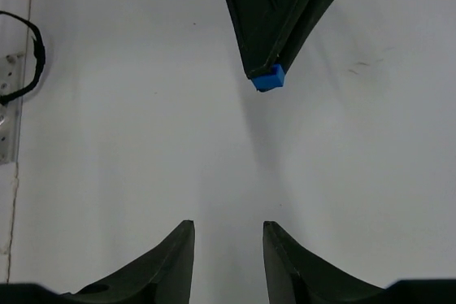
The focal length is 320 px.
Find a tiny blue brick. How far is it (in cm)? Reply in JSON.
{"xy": [270, 81], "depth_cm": 17.1}
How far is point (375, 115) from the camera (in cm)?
37.2
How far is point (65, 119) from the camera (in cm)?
45.1
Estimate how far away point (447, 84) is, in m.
0.370
